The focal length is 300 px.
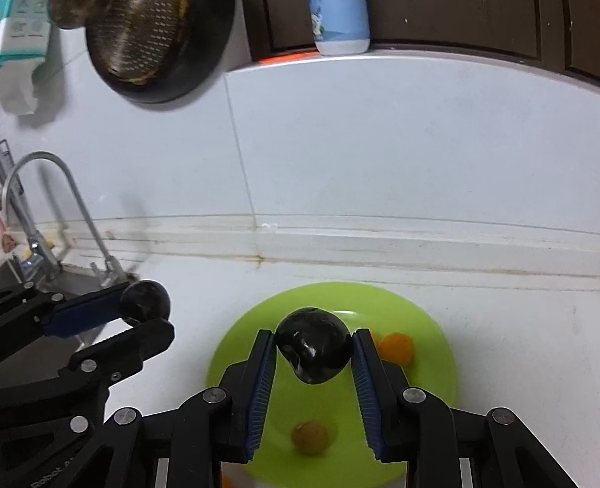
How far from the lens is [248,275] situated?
0.391 meters

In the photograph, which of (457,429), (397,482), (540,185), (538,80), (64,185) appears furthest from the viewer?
(64,185)

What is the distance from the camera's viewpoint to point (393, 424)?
2.56 inches

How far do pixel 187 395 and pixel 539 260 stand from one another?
1.418 feet

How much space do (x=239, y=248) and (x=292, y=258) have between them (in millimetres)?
78

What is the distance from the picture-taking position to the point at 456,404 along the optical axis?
207mm

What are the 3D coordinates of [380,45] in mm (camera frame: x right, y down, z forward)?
(88, -227, 285)

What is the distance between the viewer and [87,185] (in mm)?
447

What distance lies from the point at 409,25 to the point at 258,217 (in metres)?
0.307

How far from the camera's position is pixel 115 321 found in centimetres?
34.6

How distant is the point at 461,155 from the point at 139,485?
34.3 cm

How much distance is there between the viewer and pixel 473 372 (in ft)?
0.747

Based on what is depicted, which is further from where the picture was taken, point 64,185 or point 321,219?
point 64,185

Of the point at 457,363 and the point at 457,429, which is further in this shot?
the point at 457,363

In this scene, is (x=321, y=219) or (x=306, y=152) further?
(x=321, y=219)

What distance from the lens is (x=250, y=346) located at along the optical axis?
0.278 meters

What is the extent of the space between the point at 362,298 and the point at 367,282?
49mm

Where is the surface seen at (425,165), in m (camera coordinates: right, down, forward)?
(0.133, -0.084, 0.296)

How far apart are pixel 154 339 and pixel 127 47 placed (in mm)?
314

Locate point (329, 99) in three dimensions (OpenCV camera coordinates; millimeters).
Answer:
(28, -147, 282)

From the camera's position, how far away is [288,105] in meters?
0.296

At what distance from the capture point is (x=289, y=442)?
0.201 m

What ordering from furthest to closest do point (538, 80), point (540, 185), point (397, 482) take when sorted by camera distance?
1. point (540, 185)
2. point (538, 80)
3. point (397, 482)
